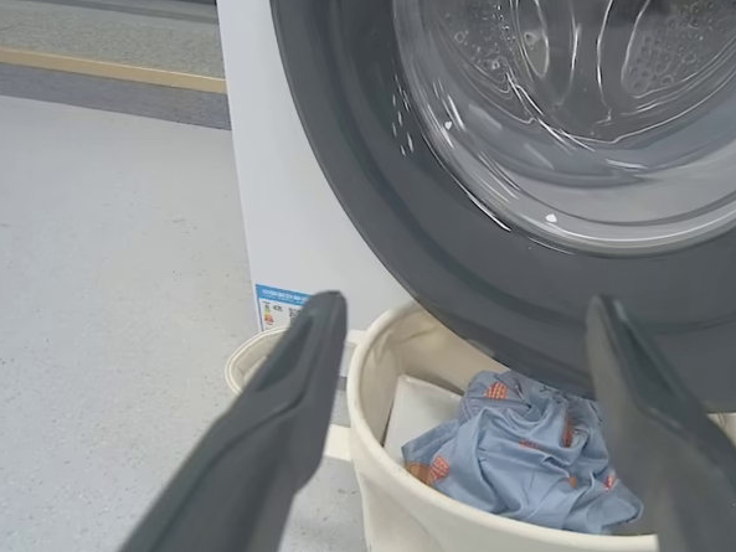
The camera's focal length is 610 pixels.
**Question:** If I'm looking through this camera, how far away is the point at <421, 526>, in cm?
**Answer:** Along the camera's viewing axis, the point at <421, 526> is 43.3 cm out.

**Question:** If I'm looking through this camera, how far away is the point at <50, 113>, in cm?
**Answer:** Along the camera's viewing axis, the point at <50, 113> is 146.9 cm out.

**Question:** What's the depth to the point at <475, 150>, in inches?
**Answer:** From where the picture was taken, the point at <475, 150> is about 20.0 in away.

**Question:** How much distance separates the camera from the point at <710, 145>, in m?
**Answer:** The point at <710, 145> has a depth from the camera of 0.445 m.

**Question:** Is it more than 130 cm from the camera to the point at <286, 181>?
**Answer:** nope

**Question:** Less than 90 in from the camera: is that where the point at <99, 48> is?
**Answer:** yep

